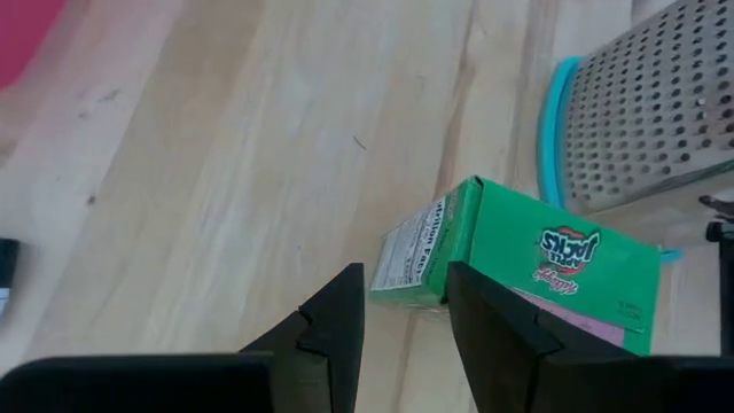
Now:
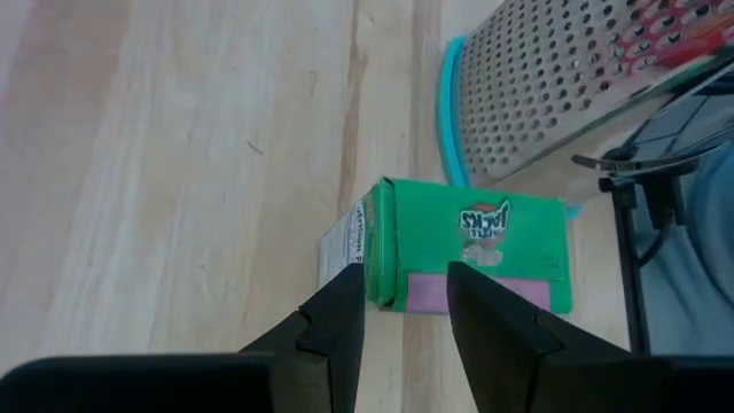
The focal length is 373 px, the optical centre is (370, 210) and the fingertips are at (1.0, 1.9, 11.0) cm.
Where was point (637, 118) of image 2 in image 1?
out of view
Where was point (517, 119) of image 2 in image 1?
[623, 150]
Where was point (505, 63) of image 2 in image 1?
[616, 93]
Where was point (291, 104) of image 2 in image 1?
[398, 106]
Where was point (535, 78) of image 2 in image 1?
[648, 111]
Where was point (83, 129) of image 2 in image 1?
[212, 107]
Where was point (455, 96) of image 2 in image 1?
[562, 118]
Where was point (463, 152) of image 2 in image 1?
[564, 175]
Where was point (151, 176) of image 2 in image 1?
[264, 158]
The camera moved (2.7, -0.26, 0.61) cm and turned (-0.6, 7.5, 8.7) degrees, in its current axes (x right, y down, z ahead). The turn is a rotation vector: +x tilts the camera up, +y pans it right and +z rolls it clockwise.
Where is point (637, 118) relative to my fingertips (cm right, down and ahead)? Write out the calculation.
Match in image 1: out of view, so can't triangulate
Depth ≈ 17.1 cm
Right of the camera ≈ 12.4 cm
Down from the camera ≈ -4.3 cm
From the fingertips = (right, down, depth) - fingertips = (12.4, -4.3, 17.1) - (1.0, 1.9, 11.0) = (11.4, -6.2, 6.1) cm
Between the fingers? no
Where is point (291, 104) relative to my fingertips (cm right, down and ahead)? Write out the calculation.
Match in image 1: (398, 106)
Lens distortion: small
With the camera's turn undone = (398, 106) rotated by (0.6, -7.5, -8.7) degrees = (333, 102)
Disparity in x = 333 - 291 = 42 px
Pixels from centre = 333 - 370 = -37 px
Depth = (focal length · move right - pixels from centre · move ahead) / disparity = (373 · 2.7 - (-37) · 0.61) / 42 = (1007.1 - (-22.57)) / 42 = 1029.67 / 42 = 24.5 cm
Right of the camera = (x - centre x) · depth / focal length = (291 - 370) · 24.5 / 373 = -5.2 cm
Down from the camera = (y - centre y) · depth / focal length = (104 - 210) · 24.5 / 373 = -7.0 cm
From the fingertips = (right, down, depth) - fingertips = (-5.2, -7.0, 24.5) - (1.0, 1.9, 11.0) = (-6.2, -8.9, 13.5) cm
Between the fingers? no
